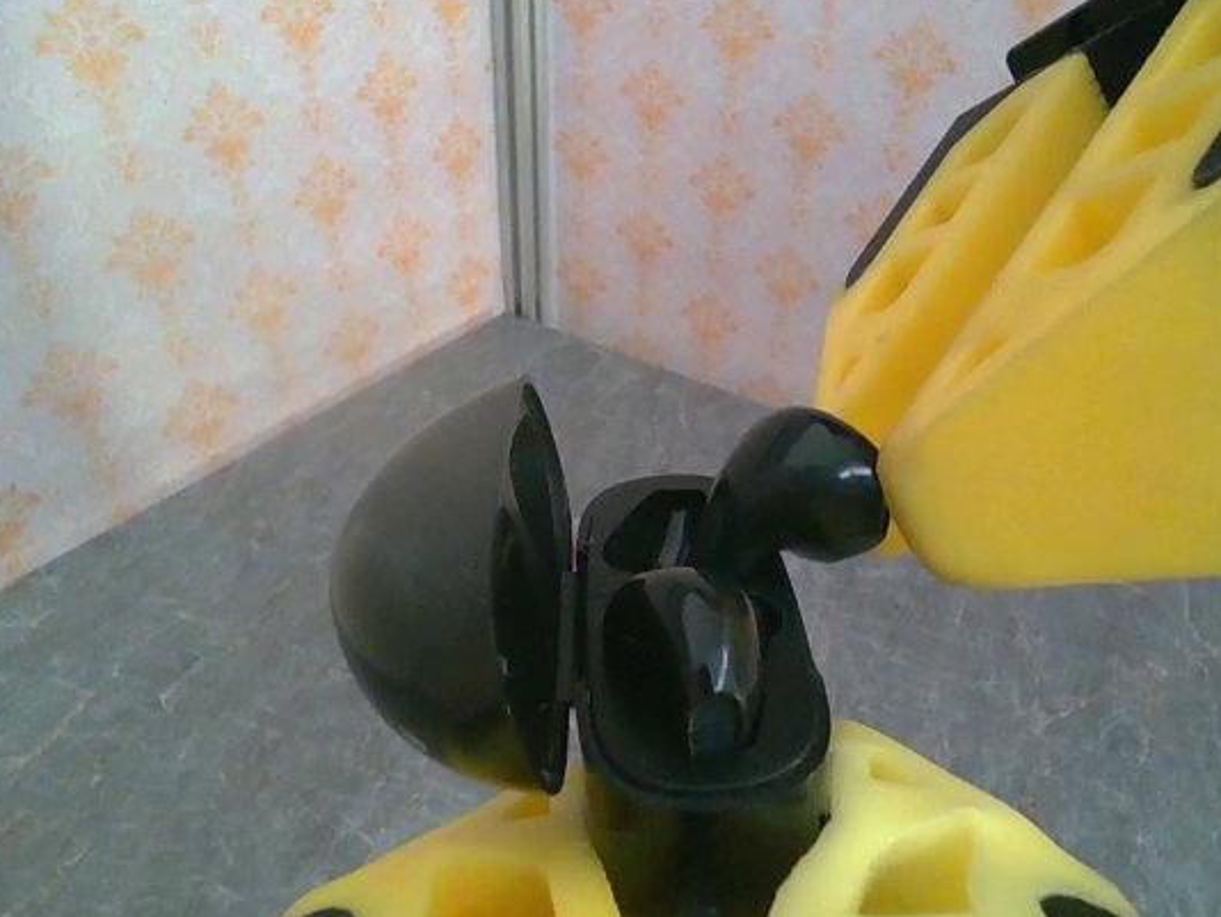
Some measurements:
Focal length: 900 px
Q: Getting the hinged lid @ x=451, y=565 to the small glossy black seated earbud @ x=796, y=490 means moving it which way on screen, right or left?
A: Right
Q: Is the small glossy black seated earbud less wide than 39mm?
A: Yes
